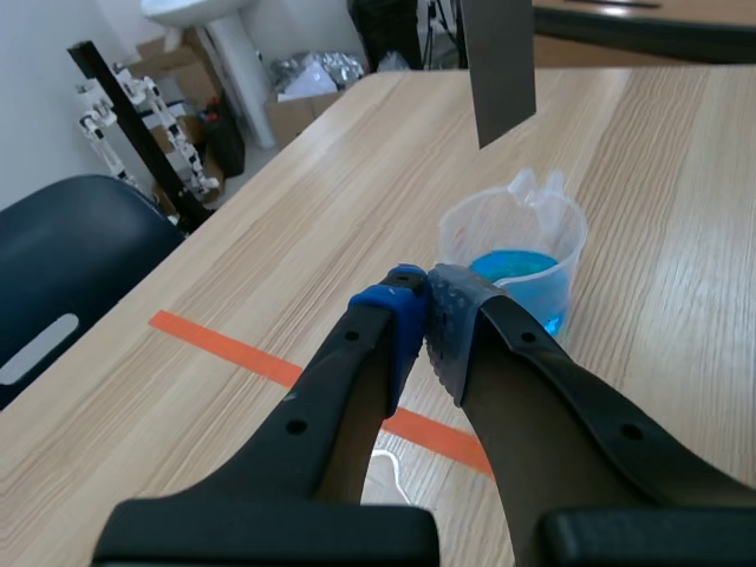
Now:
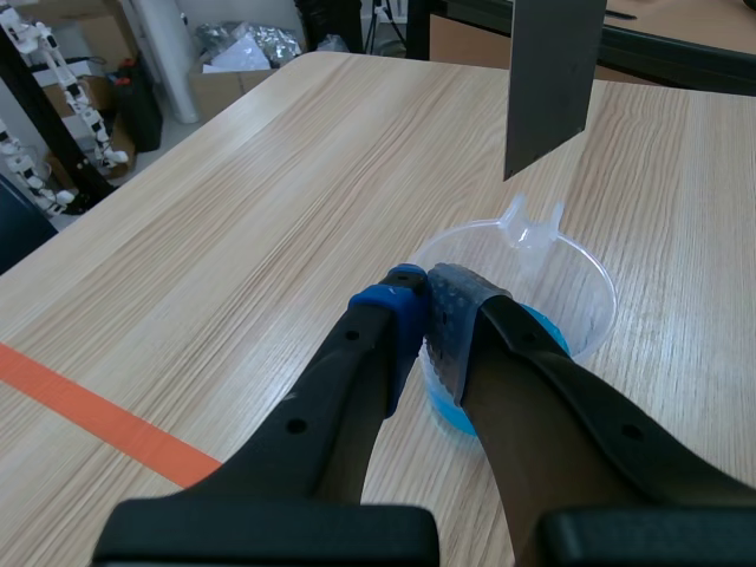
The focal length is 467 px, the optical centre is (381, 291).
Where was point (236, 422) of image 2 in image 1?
hidden
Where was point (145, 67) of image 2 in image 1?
[229, 103]
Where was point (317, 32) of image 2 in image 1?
[377, 52]
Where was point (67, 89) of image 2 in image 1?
[169, 129]
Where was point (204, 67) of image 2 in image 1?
[279, 96]
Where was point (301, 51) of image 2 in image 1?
[364, 71]
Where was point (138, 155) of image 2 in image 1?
[226, 180]
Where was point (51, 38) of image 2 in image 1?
[155, 88]
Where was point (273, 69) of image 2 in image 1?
[339, 91]
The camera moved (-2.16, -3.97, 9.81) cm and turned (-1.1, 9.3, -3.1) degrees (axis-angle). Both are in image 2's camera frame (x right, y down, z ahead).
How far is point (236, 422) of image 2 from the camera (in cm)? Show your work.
In image 1: hidden, so can't triangulate
Depth: about 26.8 cm
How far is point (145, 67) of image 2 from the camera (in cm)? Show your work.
In image 1: (229, 103)
Lens distortion: small
With the camera's turn undone = (229, 103) rotated by (1.1, -9.3, 3.1) degrees = (150, 68)
Parallax in x = 150 - 145 = 5 px, too small to triangulate
Depth: about 209.3 cm
